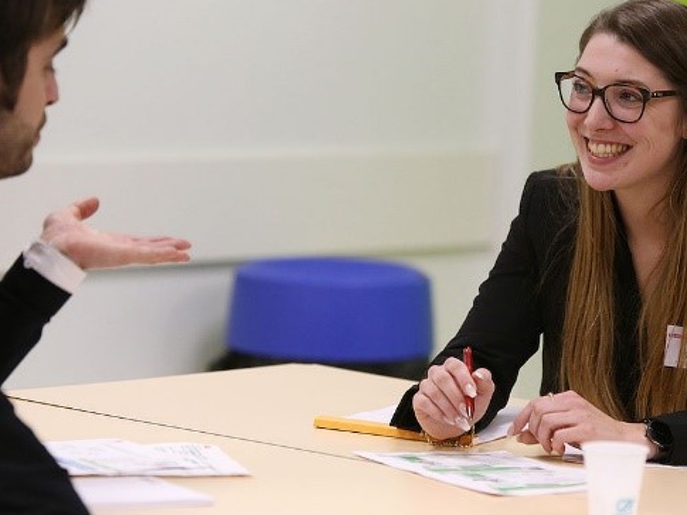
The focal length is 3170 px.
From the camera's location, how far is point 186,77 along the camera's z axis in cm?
910

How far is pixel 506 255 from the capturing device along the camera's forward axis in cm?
590

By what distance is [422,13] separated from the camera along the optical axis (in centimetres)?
1028

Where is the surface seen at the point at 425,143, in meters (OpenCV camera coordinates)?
(0.27, -0.38, 10.43)

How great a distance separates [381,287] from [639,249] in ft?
11.4

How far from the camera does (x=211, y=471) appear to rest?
4300 mm

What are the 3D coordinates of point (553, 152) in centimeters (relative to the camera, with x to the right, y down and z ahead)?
(73, -37, 1102)

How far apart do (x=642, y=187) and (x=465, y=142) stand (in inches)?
201

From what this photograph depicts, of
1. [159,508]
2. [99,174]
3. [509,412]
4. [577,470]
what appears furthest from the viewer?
[99,174]

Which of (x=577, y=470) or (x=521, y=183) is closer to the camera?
(x=577, y=470)

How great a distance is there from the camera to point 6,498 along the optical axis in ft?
10.8

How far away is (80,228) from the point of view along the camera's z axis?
4.55 meters

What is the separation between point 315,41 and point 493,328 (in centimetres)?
408

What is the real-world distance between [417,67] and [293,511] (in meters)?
6.41

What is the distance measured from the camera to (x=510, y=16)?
10.8m

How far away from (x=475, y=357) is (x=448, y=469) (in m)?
1.10

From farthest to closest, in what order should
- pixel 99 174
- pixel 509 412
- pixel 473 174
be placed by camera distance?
pixel 473 174 → pixel 99 174 → pixel 509 412

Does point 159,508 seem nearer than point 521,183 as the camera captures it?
Yes

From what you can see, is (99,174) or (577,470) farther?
(99,174)

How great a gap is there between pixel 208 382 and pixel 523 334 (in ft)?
1.95

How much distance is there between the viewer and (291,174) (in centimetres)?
962

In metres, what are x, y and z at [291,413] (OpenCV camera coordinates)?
(-0.09, 0.27, 5.38)

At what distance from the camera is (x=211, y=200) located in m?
9.26
